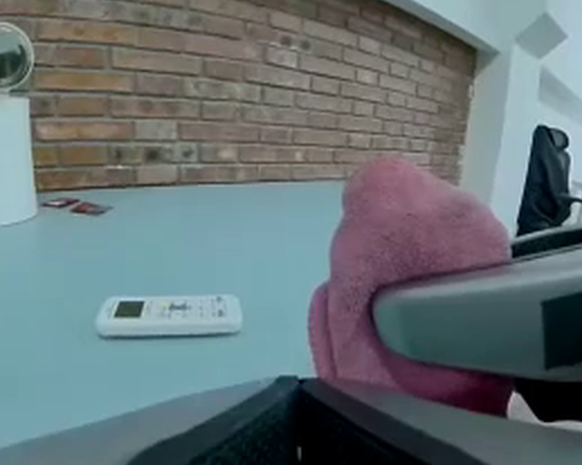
Measured from the camera, the surface at (293,158) is one thousand seventy-four millimetres away.
The distance between the lens and the surface at (455,338) is ninety-three millimetres.
When the surface at (407,61) and the surface at (457,329) are compared by camera distance, the farther is the surface at (407,61).
